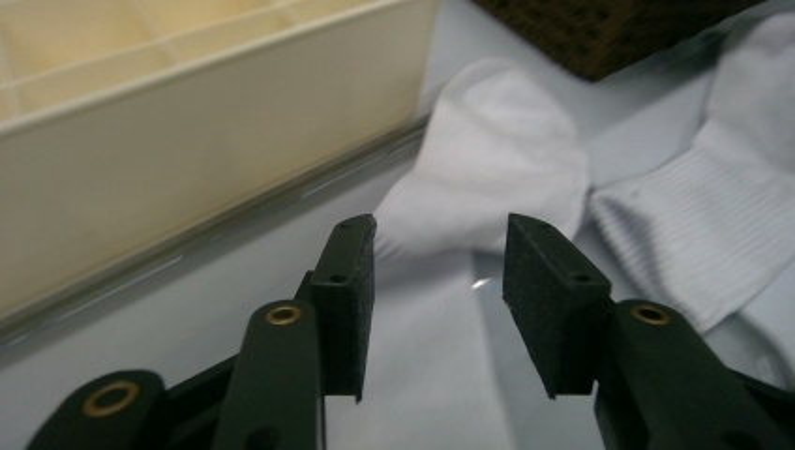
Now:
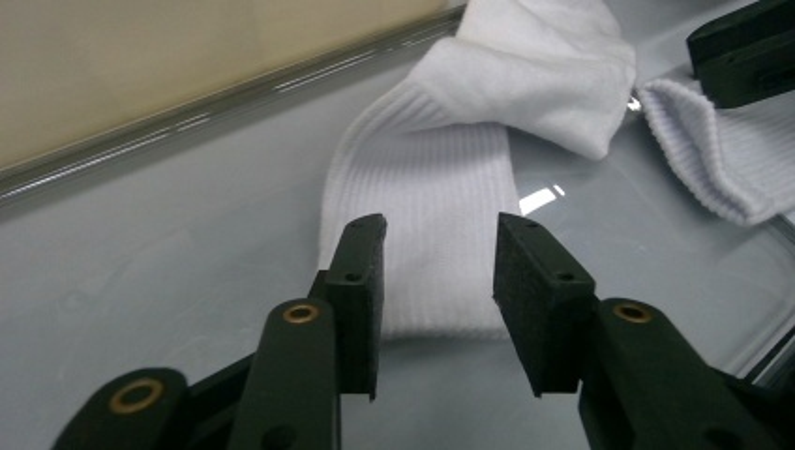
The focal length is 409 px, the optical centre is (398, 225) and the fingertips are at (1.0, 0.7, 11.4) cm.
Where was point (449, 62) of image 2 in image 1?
[405, 206]
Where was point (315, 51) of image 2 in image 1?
[293, 172]
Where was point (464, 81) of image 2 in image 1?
[418, 223]
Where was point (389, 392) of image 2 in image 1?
out of view
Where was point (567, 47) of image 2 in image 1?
[521, 160]
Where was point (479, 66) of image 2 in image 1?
[432, 206]
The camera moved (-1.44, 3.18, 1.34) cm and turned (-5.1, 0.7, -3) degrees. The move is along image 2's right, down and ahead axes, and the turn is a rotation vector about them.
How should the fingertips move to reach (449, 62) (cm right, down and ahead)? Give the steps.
Same point in image 1: (405, 206)
Lens distortion: small
Corrected for the turn = (405, 206) rotated by (5.1, -0.7, 3) degrees = (402, 170)
Disparity in y = 170 - 62 = 108 px
Pixels from centre = 170 - 225 = -55 px
Depth = (focal length * move down - pixels from centre * move ahead) / disparity = (409 * 3.18 - (-55) * 1.34) / 108 = (1300.62 - (-73.7)) / 108 = 1374.32 / 108 = 12.7 cm
Right of the camera = (x - centre x) * depth / focal length = (449 - 398) * 12.7 / 409 = 1.6 cm
Down from the camera = (y - centre y) * depth / focal length = (62 - 225) * 12.7 / 409 = -5.1 cm
Offset = (right, down, depth) - fingertips = (1.6, -5.1, 12.7) - (1.0, 0.7, 11.4) = (0.6, -5.8, 1.3) cm
Would the fingertips close on that exact spot? no
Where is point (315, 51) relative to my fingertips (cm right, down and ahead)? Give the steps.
Same point in image 1: (293, 172)
Lens distortion: small
Corrected for the turn = (293, 172) rotated by (5.1, -0.7, 3) degrees = (290, 129)
Disparity in y = 129 - 51 = 78 px
Pixels from centre = 129 - 225 = -96 px
Depth = (focal length * move down - pixels from centre * move ahead) / disparity = (409 * 3.18 - (-96) * 1.34) / 78 = (1300.62 - (-128.64)) / 78 = 1429.26 / 78 = 18.3 cm
Right of the camera = (x - centre x) * depth / focal length = (315 - 398) * 18.3 / 409 = -3.7 cm
Down from the camera = (y - centre y) * depth / focal length = (51 - 225) * 18.3 / 409 = -7.8 cm
Offset = (right, down, depth) - fingertips = (-3.7, -7.8, 18.3) - (1.0, 0.7, 11.4) = (-4.7, -8.5, 6.9) cm
Would the fingertips close on that exact spot? no
